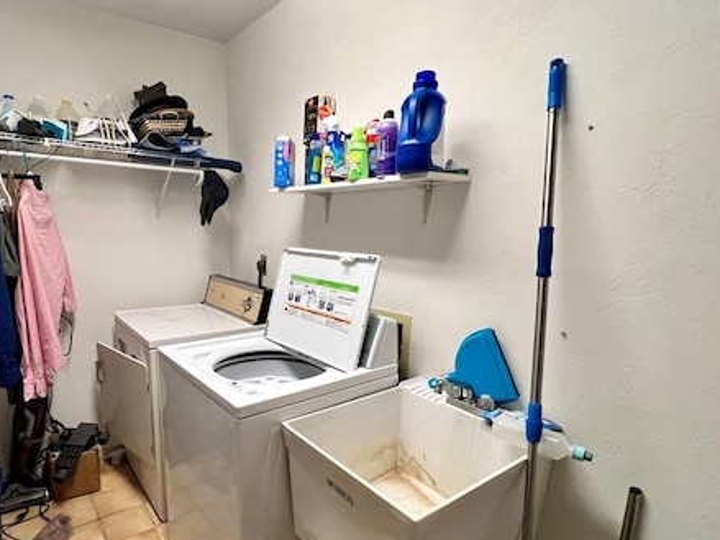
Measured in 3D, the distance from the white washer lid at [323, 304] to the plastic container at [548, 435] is 0.79 m.
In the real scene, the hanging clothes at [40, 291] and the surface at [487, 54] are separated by 1.79 m, point to point.
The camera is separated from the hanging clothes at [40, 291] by 2.00 m.
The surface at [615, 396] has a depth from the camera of 1.24 m.
